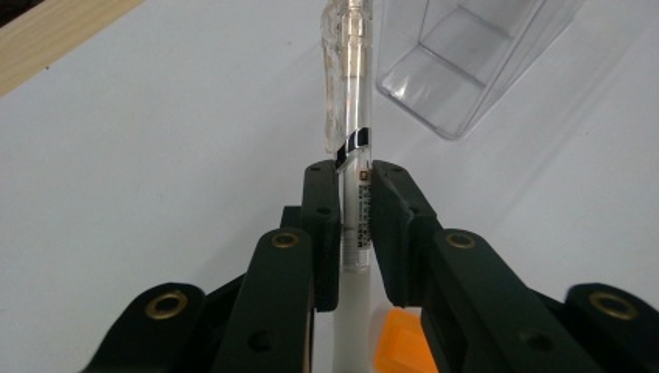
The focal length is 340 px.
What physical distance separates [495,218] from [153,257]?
6.85 inches

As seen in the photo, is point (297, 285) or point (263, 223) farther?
point (263, 223)

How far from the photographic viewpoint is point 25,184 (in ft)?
0.628

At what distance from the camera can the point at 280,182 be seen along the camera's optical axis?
0.183 metres

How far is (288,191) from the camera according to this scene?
18.0 cm

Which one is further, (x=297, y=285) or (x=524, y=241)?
(x=524, y=241)

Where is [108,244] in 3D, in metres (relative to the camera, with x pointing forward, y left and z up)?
(0.175, 0.116, -0.030)

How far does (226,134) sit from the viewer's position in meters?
0.196

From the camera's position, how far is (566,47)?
205 mm

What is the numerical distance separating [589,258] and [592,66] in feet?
0.388

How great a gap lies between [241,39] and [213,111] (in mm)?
57

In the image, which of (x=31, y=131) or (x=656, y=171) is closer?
(x=656, y=171)

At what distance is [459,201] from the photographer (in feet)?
0.566

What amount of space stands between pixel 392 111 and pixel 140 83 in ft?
0.525

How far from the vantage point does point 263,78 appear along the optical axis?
20.9 cm

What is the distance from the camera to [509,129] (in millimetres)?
186

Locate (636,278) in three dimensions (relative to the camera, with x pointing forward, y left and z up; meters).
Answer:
(0.153, -0.140, -0.042)

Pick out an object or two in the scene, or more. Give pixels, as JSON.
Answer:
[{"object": "slim clear-barrelled pen", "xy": [353, 148]}]
